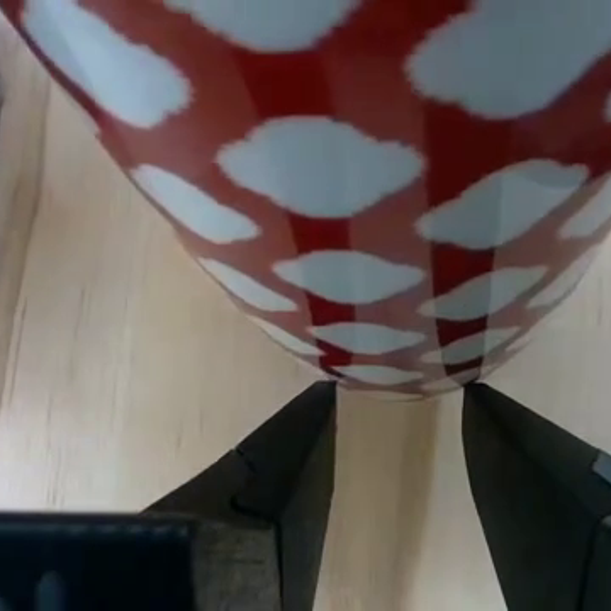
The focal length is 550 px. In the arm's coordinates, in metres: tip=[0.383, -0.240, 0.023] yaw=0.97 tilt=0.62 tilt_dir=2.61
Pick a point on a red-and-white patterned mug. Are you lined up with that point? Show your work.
Red-and-white patterned mug: pixel (384, 150)
Spot straight below the gripper: (407, 406)
Error right in the picture ≈ -0.004 m
Error up in the picture ≈ 0.014 m
Picture right, in the arm's axes = (cos(yaw), sin(yaw)) = (cos(0.97), sin(0.97)) = (0.565, 0.825)
Picture up, in the arm's axes = (-sin(yaw), cos(yaw)) = (-0.825, 0.565)
Move = error right × picture right + error up × picture up = -0.004 × (0.565, 0.825) + 0.014 × (-0.825, 0.565) = (-0.014, 0.005) m
Goal = tip + move = (0.383, -0.240) + (-0.014, 0.005) = (0.369, -0.235) m
Distance to move = √((-0.014)² + 0.005²) = 0.015 m
Lined up (within 0.02 m)? 0.015 < 0.02, so yes
